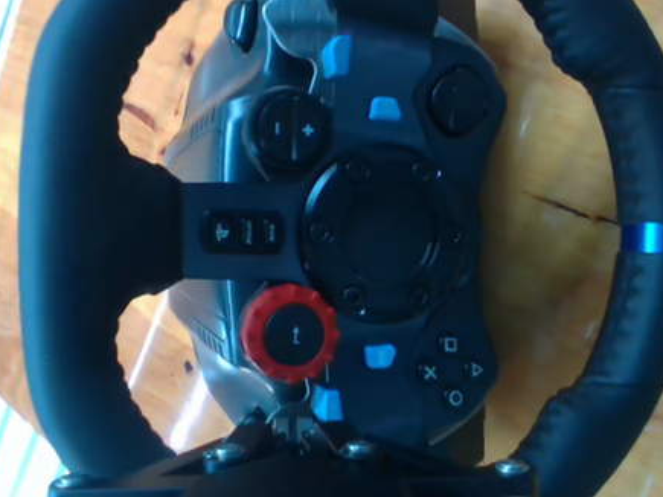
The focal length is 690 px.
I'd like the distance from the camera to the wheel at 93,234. About 21.5 cm.
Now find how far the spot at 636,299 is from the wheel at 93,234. About 21.2 cm.
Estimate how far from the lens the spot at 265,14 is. About 28.4 cm.
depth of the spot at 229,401 About 37.0 cm.
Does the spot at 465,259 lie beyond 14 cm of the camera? Yes.
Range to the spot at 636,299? About 28.6 cm.
